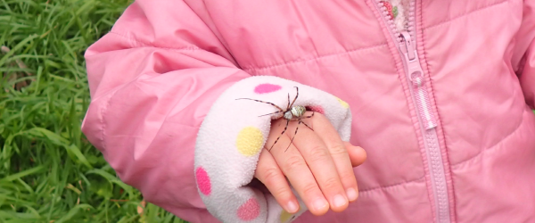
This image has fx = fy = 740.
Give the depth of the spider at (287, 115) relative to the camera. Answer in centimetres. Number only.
45.2
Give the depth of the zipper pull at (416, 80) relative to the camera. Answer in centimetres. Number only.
53.1
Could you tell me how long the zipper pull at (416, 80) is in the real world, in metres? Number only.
0.071
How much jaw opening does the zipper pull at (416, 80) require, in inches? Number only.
0.4
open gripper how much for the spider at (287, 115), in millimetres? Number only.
42
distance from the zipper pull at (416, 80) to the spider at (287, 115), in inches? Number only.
5.0
